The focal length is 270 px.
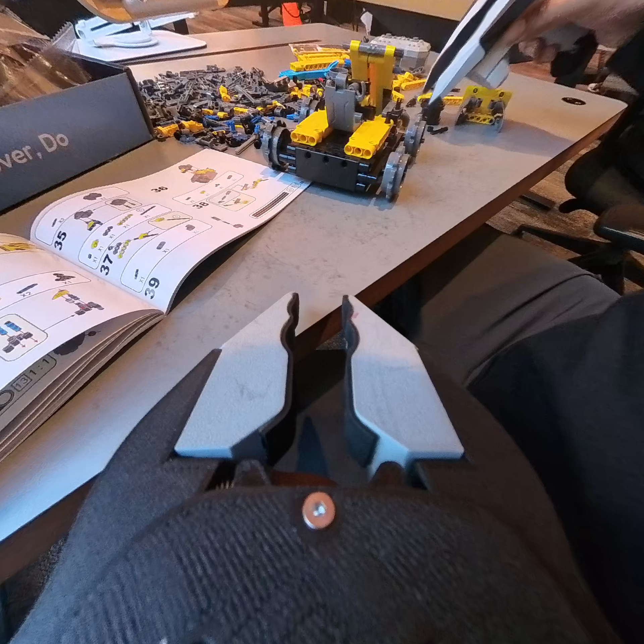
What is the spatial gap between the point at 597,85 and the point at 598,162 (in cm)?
39.4

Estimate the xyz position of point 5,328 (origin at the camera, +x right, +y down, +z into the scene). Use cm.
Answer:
(-13.7, 0.3, 11.7)

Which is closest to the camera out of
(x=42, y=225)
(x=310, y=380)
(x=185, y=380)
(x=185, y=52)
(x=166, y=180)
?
(x=185, y=380)

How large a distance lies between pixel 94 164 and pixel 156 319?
0.206 meters

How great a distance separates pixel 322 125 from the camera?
236 millimetres

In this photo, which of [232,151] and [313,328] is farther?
[232,151]

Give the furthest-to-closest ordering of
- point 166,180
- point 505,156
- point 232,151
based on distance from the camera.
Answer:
point 505,156
point 232,151
point 166,180

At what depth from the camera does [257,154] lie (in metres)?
0.283

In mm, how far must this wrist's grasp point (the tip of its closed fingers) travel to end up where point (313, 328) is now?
22

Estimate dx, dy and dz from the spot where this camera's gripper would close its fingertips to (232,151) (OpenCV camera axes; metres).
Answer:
(-0.094, -0.165, 0.133)

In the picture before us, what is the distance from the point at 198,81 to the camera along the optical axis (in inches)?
14.71

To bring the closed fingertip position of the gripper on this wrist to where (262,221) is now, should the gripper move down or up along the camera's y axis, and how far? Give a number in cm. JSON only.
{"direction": "up", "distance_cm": 6.3}

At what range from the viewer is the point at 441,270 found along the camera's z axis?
0.325m

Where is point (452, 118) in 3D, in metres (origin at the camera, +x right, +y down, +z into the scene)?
(0.178, -0.278, 0.369)

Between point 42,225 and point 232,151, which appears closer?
point 42,225

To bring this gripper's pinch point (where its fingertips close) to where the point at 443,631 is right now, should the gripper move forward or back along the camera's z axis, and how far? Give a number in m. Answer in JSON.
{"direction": "back", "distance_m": 0.115}

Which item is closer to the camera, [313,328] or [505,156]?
[313,328]

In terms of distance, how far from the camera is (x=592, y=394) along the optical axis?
141 millimetres

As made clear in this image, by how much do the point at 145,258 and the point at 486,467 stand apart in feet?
0.637

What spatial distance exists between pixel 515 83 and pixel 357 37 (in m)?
0.411

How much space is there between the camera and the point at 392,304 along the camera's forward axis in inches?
12.39

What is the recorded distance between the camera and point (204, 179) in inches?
9.66

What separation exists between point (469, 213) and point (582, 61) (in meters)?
0.222

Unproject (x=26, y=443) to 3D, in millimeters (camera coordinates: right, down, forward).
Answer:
(-128, 53, 117)

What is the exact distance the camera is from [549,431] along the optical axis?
0.148 meters

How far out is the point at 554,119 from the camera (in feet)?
1.260

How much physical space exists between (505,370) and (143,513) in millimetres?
236
